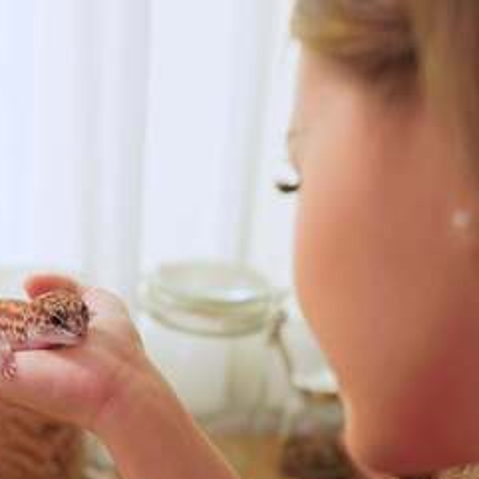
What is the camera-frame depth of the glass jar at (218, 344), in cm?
120.3
